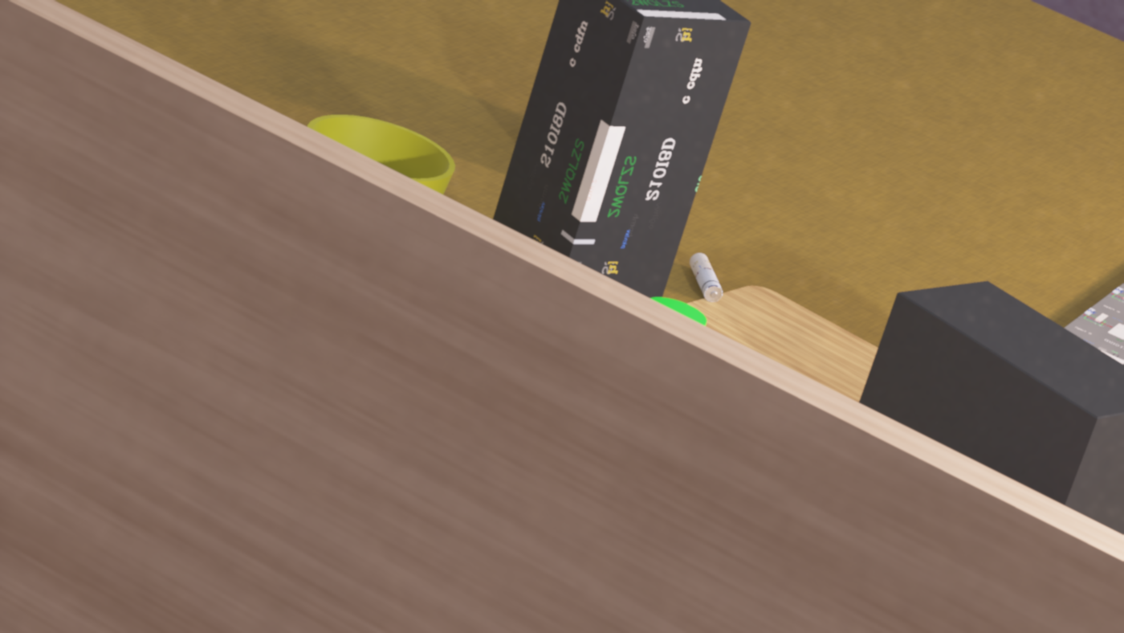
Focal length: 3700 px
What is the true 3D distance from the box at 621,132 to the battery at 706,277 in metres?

0.25 metres

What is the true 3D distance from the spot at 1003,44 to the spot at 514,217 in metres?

0.88 metres

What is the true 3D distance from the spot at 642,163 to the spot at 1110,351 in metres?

0.41 metres

